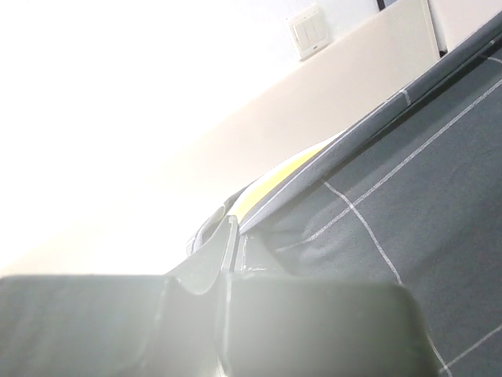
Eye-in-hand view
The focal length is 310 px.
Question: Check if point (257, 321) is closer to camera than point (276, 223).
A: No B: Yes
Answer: B: Yes

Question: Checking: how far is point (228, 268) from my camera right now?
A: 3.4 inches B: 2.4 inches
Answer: A: 3.4 inches

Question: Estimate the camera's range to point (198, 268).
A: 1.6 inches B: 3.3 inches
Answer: B: 3.3 inches

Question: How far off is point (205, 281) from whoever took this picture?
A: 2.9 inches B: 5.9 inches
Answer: A: 2.9 inches

